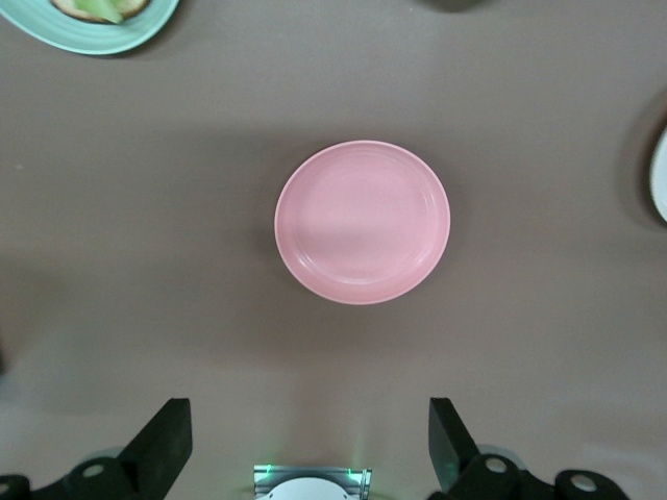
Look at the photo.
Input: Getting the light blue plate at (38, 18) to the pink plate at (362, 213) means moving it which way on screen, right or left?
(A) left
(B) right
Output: B
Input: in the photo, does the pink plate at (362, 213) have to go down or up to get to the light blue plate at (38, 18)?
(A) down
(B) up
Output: B
